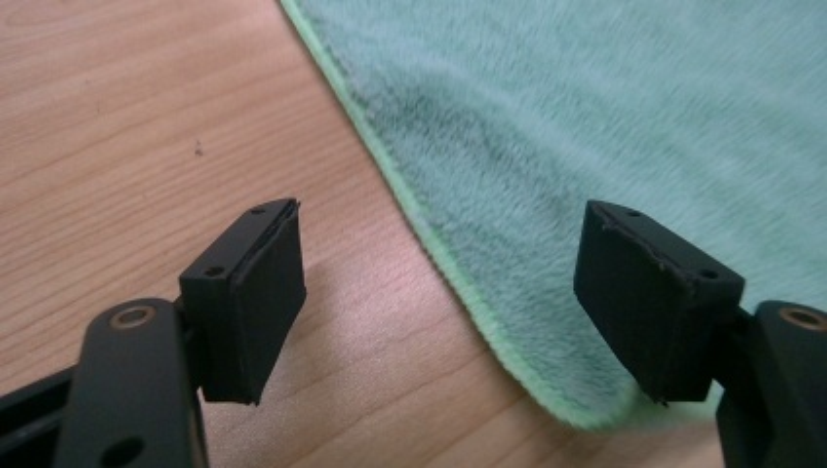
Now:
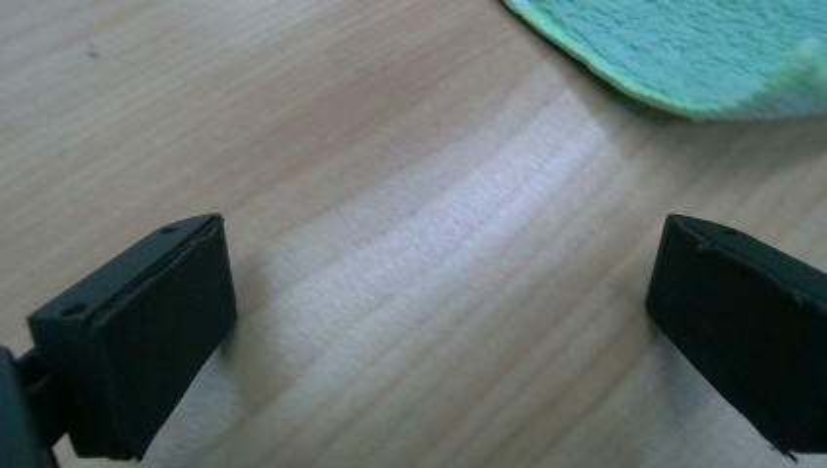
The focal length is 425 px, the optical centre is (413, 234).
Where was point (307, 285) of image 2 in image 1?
[387, 412]
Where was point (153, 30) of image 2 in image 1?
[253, 130]
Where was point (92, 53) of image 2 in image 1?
[199, 151]
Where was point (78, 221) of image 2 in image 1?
hidden
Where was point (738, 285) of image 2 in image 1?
on the gripper
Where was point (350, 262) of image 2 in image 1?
[429, 392]
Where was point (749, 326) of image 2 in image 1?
on the gripper
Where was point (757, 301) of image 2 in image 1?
on the gripper
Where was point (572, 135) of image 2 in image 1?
hidden
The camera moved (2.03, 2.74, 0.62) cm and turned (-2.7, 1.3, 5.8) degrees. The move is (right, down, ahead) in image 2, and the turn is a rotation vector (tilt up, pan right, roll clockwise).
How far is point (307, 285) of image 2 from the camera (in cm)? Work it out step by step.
Match in image 1: (387, 412)
Lens distortion: small
With the camera's turn undone = (387, 412) rotated by (2.7, -1.3, -5.8) degrees = (395, 391)
Parallax in y = 391 - 285 = 106 px
Pixels from centre = 391 - 234 = 157 px
Depth = (focal length * move down - pixels from centre * move ahead) / parallax = (425 * 2.74 - 157 * 0.62) / 106 = (1164.5 - 97.34) / 106 = 1067.16 / 106 = 10.1 cm
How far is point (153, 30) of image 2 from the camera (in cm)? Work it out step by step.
Match in image 1: (253, 130)
Lens distortion: small
With the camera's turn undone = (253, 130) rotated by (2.7, -1.3, -5.8) degrees = (229, 125)
Parallax in y = 125 - 30 = 95 px
Pixels from centre = 125 - 234 = -109 px
Depth = (focal length * move down - pixels from centre * move ahead) / parallax = (425 * 2.74 - (-109) * 0.62) / 95 = (1164.5 - (-67.58)) / 95 = 1232.08 / 95 = 13.0 cm
